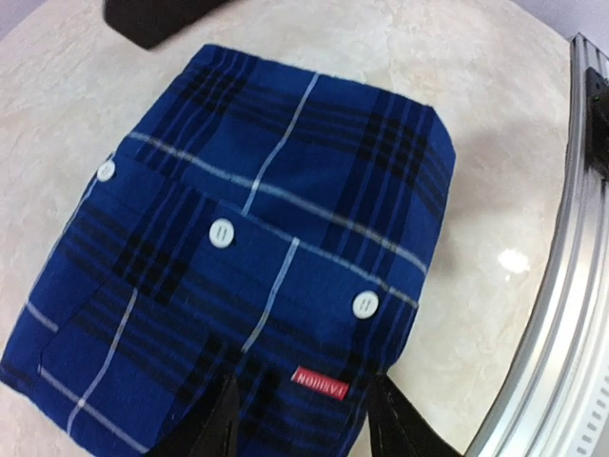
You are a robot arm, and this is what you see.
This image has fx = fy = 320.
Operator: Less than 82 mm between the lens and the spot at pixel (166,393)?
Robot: no
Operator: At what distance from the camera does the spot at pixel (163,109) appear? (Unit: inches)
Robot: The spot at pixel (163,109) sits about 7.1 in away.
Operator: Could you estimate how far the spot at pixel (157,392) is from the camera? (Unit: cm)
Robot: It's about 12.8 cm away.
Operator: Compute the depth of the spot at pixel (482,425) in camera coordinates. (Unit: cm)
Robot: It's 16.3 cm away.
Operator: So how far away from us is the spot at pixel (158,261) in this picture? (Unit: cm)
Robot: Its depth is about 14.7 cm.
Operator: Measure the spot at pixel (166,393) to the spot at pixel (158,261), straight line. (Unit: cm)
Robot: I'd say 6.4 cm.
